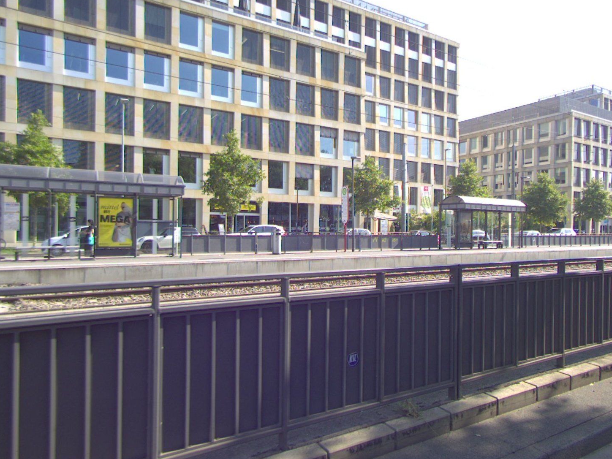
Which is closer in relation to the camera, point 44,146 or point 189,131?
point 44,146

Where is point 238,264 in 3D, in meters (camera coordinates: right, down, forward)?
(-2.18, 1.09, 13.54)

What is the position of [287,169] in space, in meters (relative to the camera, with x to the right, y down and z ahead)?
(-1.71, -5.46, 39.36)

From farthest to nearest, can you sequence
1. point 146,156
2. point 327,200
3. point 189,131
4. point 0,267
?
point 146,156 → point 327,200 → point 189,131 → point 0,267

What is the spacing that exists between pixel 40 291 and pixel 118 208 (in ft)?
23.4

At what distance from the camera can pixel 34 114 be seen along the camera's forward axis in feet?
78.6

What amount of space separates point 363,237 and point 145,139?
2061cm

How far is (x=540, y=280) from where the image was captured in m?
8.58

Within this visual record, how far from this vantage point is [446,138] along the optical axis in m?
65.9

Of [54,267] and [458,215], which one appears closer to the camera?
[54,267]

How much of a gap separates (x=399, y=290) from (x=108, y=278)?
323 inches

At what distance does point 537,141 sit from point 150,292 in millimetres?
73517

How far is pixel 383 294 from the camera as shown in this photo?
6.69m

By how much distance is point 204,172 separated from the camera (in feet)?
116

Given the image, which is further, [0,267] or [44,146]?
[44,146]

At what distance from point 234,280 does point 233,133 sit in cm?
2078

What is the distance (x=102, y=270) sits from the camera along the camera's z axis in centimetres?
1156

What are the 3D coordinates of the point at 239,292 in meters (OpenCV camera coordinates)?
(-1.48, 1.34, 9.28)

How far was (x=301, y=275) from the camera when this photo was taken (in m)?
12.0

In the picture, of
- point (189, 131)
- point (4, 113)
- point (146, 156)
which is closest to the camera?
point (4, 113)

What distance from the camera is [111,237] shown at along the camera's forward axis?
50.9 ft

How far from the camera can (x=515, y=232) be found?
2801 centimetres

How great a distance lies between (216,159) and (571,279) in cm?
2442
